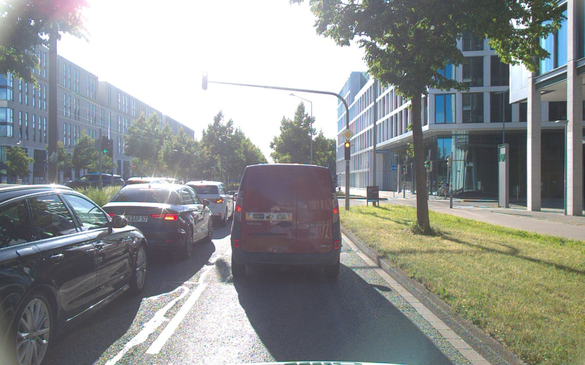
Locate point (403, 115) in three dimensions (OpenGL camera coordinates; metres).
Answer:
(13.00, 7.52, -60.09)

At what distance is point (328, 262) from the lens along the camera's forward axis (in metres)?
7.56

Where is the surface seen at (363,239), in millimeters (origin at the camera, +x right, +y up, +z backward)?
(1648, -1408, -12170)

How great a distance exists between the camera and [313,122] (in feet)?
223

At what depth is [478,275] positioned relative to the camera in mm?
7380

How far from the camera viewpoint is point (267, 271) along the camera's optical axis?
818cm

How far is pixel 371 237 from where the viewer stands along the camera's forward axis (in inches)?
480

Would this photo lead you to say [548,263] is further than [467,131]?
No

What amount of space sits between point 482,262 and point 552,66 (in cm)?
2256

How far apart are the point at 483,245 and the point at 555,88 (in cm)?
2145

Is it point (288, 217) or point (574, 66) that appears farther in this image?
point (574, 66)

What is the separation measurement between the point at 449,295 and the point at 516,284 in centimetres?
137

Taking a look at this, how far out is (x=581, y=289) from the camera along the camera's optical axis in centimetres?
670

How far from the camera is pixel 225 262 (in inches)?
364

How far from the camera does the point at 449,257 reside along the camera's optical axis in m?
9.08

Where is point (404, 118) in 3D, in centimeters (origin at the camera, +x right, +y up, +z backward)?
(1304, 712, -6007)

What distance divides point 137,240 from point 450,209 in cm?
2583

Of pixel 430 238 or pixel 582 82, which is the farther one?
pixel 582 82

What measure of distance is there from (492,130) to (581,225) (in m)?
33.2

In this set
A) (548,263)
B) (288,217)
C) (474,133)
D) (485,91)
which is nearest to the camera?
(288,217)

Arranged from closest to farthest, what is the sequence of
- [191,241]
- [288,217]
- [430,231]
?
[288,217], [191,241], [430,231]

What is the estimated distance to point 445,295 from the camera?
6197 millimetres

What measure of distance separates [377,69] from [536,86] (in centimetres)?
1812
